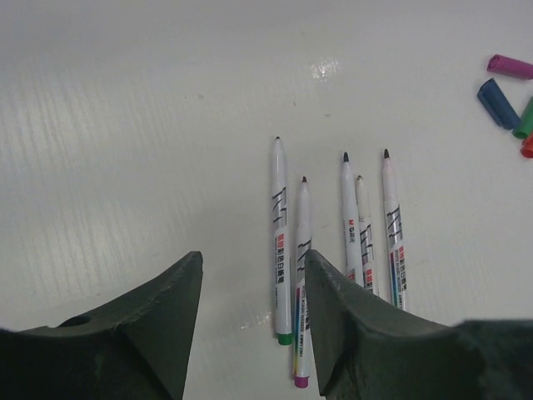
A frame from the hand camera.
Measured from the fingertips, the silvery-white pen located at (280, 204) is 65 mm away.
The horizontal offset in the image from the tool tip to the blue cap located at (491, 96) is 177 mm right.
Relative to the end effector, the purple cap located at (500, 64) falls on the right.
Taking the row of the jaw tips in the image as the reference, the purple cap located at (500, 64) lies above it.
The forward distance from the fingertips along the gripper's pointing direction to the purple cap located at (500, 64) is 160 mm.
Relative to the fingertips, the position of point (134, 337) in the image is lower.
